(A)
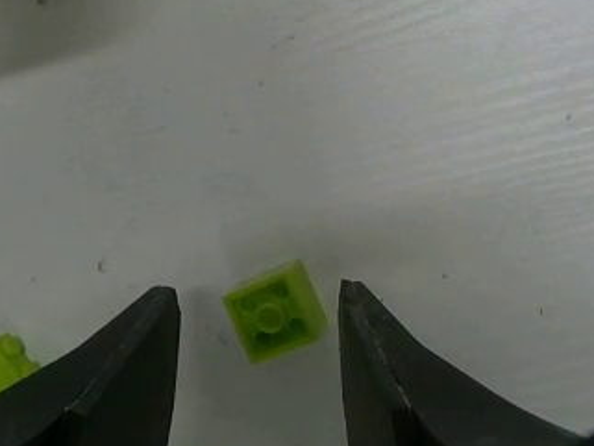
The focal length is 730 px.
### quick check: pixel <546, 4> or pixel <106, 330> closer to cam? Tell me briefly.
Going with pixel <106, 330>.

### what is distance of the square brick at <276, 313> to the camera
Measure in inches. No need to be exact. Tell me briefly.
Its depth is about 6 inches.

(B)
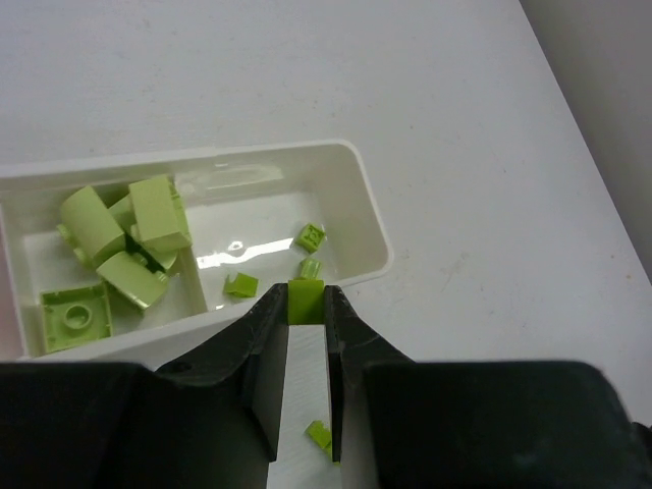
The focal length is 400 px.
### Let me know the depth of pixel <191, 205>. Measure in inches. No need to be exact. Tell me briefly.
Roughly 11 inches.

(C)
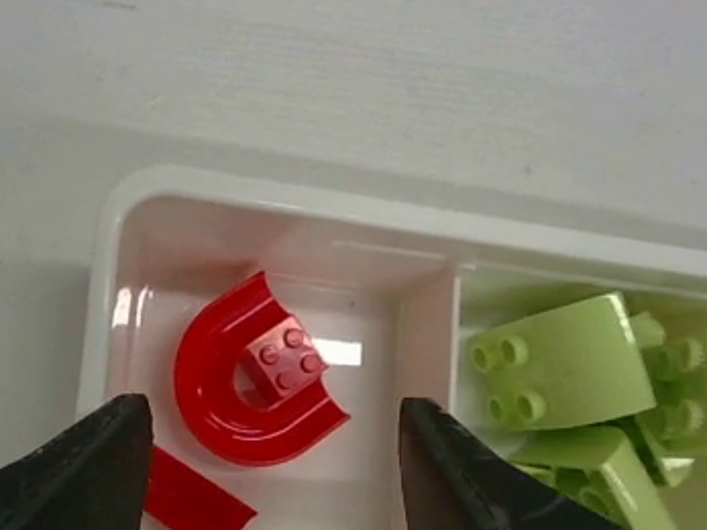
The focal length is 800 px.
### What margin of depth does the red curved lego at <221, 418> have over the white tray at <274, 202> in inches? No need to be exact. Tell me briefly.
1 inch farther.

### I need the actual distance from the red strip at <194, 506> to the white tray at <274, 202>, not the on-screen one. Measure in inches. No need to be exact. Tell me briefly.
Straight line: 3 inches.

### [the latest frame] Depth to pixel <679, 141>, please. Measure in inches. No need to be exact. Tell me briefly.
12 inches, roughly.

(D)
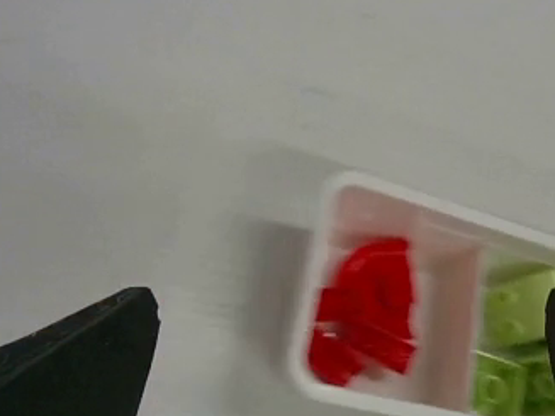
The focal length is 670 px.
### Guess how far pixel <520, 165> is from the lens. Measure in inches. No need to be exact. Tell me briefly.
I'd say 15 inches.

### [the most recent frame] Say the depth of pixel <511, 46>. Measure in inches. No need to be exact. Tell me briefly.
16 inches or so.

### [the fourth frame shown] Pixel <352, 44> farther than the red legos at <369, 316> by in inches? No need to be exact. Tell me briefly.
Close to 3 inches.

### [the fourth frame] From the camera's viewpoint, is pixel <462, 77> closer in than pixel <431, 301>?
no

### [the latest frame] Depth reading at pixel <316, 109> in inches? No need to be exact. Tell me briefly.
Roughly 14 inches.

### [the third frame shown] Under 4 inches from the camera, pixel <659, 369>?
no

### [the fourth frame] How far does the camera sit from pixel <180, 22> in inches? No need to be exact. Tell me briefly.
Estimated at 14 inches.

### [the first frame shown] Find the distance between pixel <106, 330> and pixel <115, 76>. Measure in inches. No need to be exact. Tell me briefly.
roughly 3 inches

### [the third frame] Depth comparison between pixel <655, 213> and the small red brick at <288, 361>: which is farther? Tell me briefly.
The farther one is pixel <655, 213>.

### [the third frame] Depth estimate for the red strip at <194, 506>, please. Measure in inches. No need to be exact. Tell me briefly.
Close to 8 inches.

